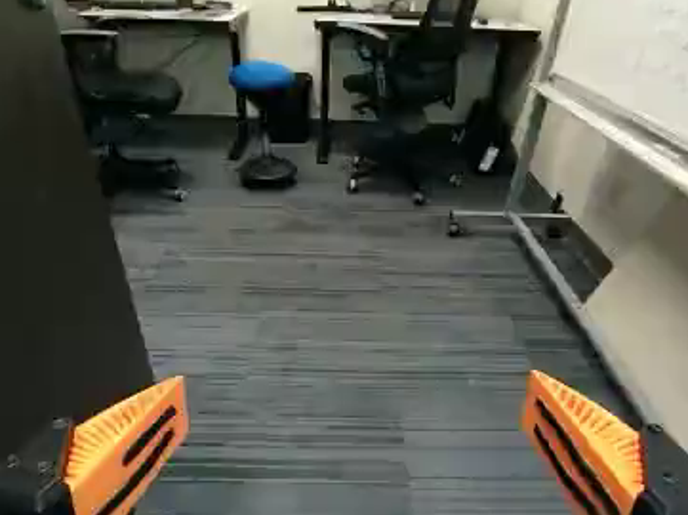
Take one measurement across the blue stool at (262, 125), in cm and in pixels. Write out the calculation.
Physical size ~ 59.6 cm
Edges: (261, 61), (264, 187)
Size in the image = sqrt((264 - 261)**2 + (187 - 61)**2) = 126 px
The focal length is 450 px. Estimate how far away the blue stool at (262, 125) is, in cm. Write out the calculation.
Distance = focal length * physical size / size in the image = 450 * 59.6 / 126 = 212.9 cm
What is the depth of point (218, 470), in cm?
109.7
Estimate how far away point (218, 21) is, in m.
2.36
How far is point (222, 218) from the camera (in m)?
2.16
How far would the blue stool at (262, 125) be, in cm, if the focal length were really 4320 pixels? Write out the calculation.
Distance = focal length * physical size / size in the image = 4320 * 59.6 / 126 = 2043.4 cm
